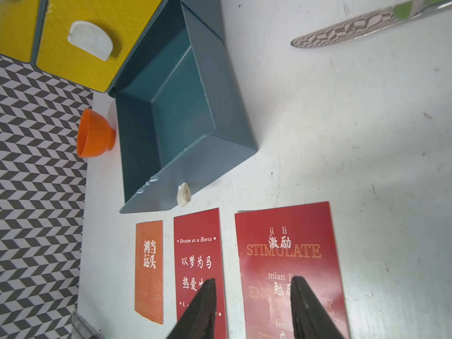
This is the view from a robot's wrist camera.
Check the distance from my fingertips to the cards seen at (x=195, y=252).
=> About 15.9 cm.
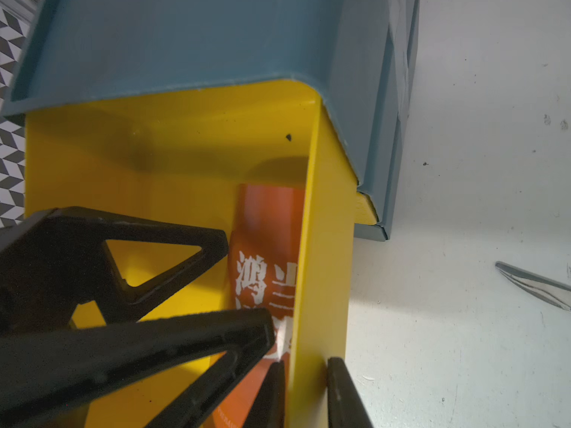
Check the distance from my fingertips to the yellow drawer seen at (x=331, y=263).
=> About 3.9 cm.
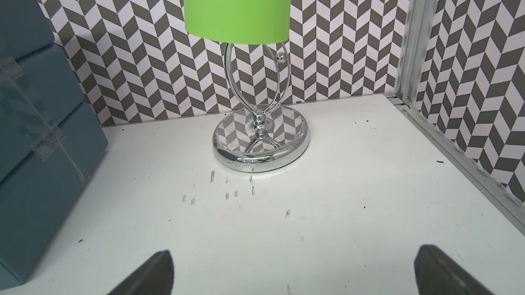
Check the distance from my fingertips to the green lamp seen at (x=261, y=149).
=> About 24.5 cm.
